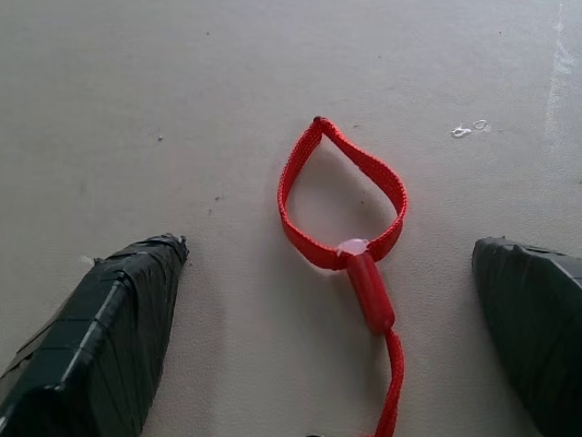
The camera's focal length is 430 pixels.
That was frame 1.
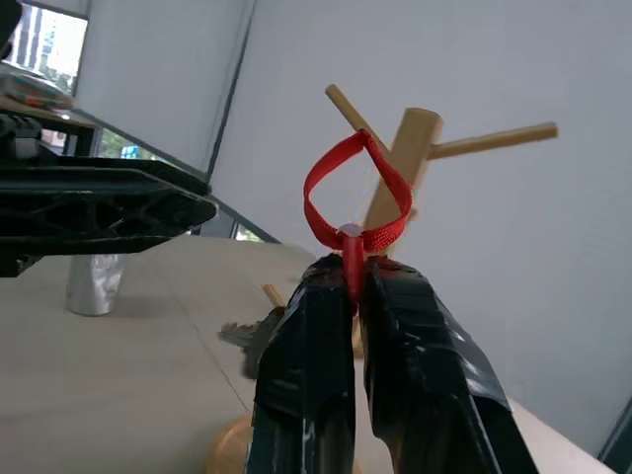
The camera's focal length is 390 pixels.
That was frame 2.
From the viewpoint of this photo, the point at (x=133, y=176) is 0.113 metres away.
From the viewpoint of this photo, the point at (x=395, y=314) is 0.067 metres away.
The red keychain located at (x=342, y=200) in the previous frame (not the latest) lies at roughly 0.117 metres from the camera.
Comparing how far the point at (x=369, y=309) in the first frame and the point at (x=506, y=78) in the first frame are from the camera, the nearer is the point at (x=369, y=309) in the first frame.
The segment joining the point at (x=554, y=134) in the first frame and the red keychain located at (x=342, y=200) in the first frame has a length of 0.074 metres.
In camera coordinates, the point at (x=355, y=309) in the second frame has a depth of 0.086 metres.
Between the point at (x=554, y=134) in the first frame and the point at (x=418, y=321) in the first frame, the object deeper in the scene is the point at (x=554, y=134) in the first frame.
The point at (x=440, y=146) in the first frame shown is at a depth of 0.130 metres.
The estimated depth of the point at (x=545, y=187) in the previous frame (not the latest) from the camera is 0.122 metres.
